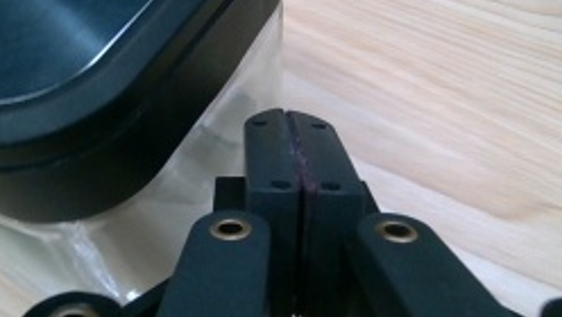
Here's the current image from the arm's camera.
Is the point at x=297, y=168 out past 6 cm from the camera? yes
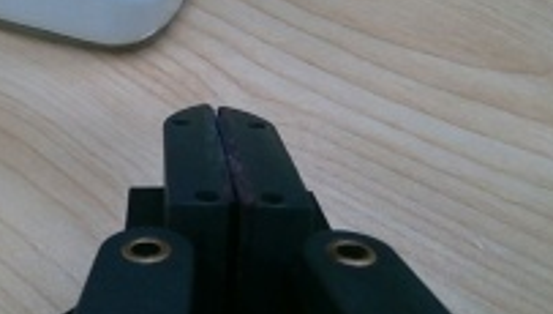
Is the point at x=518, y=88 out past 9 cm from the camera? yes
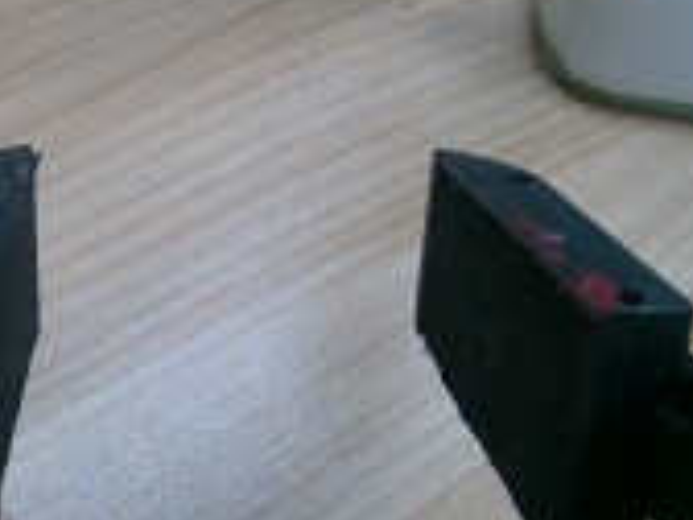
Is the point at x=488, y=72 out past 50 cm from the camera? no
